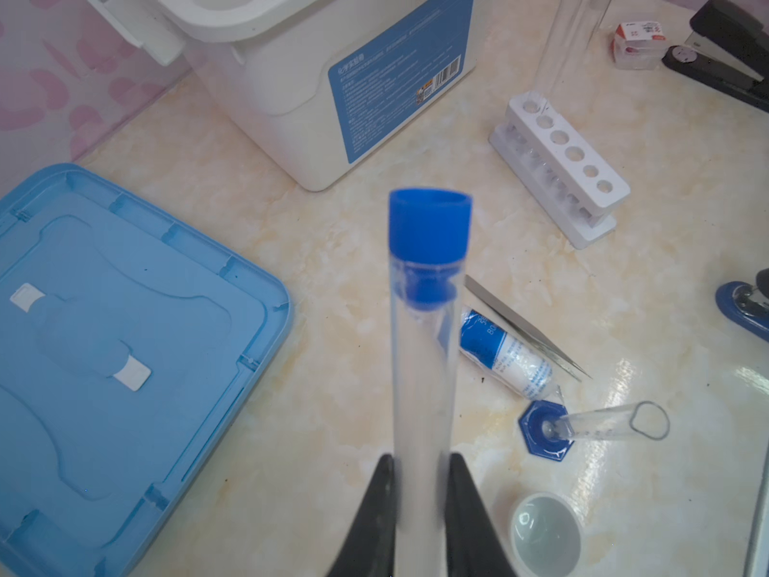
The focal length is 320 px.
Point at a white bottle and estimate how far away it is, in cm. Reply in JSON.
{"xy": [504, 349], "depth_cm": 24.9}
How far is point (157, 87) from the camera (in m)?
0.429
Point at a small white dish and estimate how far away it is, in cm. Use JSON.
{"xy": [545, 534], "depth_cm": 21.9}
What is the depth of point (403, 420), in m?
0.075
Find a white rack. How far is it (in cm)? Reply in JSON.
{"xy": [564, 159], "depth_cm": 29.4}
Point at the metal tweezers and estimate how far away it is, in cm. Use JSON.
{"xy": [523, 328], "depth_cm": 27.9}
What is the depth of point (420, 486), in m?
0.080
